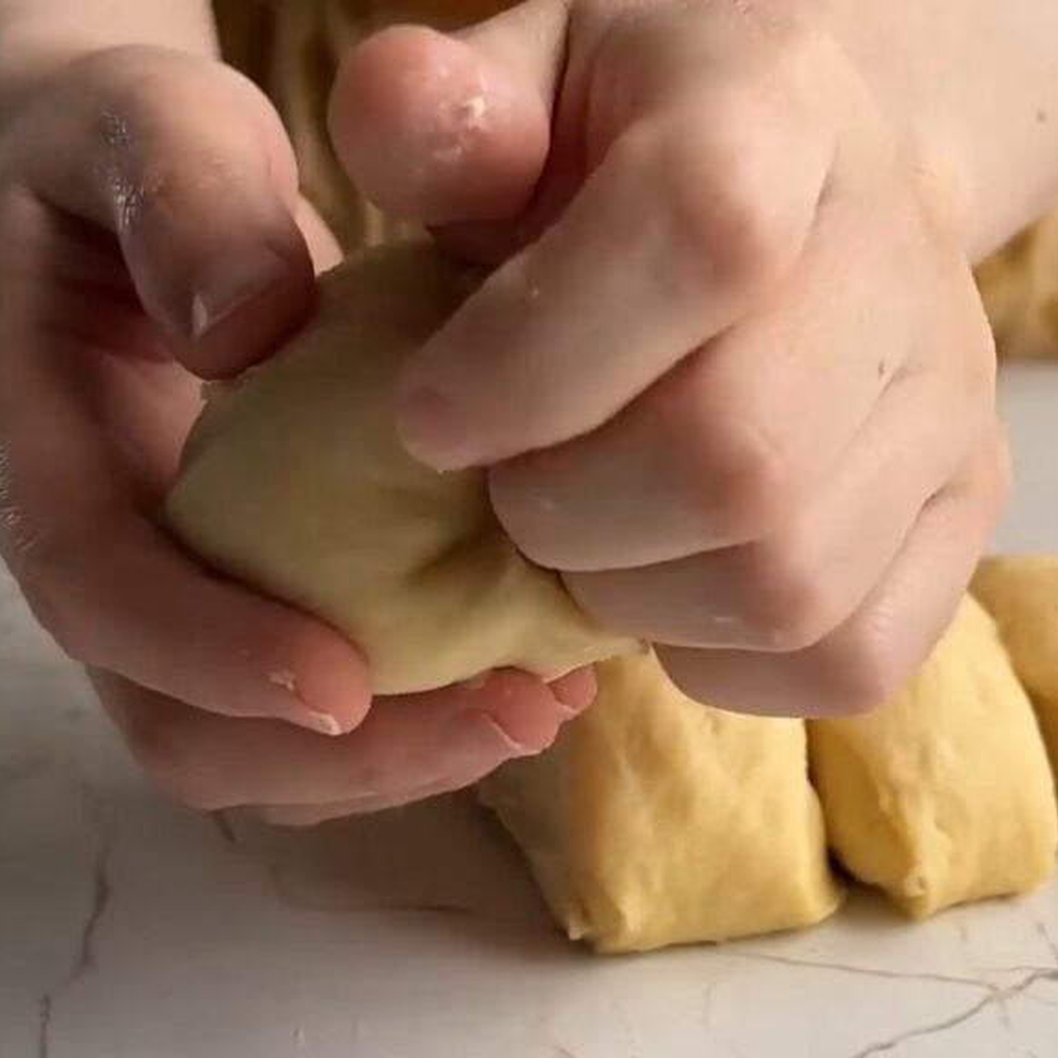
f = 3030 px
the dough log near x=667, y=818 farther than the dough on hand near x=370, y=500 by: 8.7 centimeters.
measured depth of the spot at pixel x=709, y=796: 50.9 centimeters.
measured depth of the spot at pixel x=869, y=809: 51.5 centimeters.
